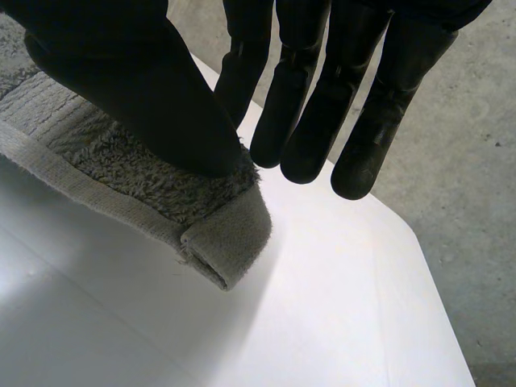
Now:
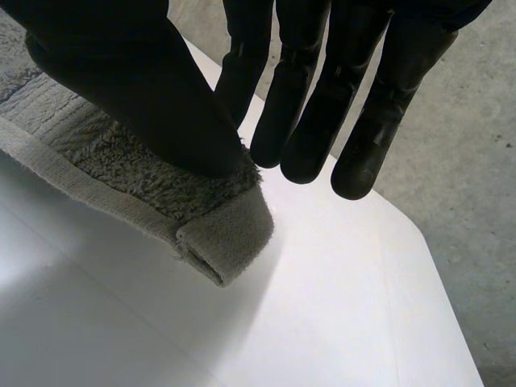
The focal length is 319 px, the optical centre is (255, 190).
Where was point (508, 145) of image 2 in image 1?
[497, 144]
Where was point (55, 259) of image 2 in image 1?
[39, 267]
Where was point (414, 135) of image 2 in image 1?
[404, 135]
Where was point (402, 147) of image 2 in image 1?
[394, 147]
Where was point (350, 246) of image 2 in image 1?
[341, 247]
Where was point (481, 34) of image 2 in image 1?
[469, 35]
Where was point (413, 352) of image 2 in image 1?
[403, 352]
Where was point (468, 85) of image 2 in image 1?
[457, 86]
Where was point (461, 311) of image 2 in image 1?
[454, 309]
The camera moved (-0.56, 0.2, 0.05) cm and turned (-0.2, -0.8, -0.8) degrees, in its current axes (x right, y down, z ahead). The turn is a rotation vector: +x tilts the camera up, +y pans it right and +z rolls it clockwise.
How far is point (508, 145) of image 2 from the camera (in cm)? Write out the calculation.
In image 1: (497, 144)
Lens distortion: small
Without the rotation = (497, 144) rotated by (0.2, 0.8, 0.8) degrees = (505, 146)
Shift in x = 505 - 508 = -3 px, too small to triangulate
Estimated depth: about 55.3 cm
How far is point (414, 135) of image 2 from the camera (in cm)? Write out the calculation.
In image 1: (404, 135)
Lens distortion: small
Without the rotation = (404, 135) rotated by (0.2, 0.8, 0.8) degrees = (410, 136)
Shift in x = 410 - 414 = -4 px, too small to triangulate
Estimated depth: about 59.1 cm
